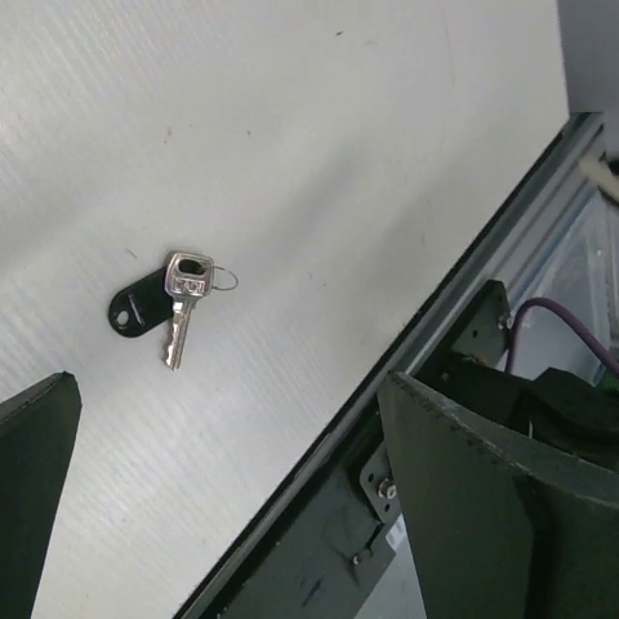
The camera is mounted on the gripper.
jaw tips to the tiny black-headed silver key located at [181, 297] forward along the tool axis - 8.7 centimetres.
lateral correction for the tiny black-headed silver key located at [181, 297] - 2.5 centimetres left.
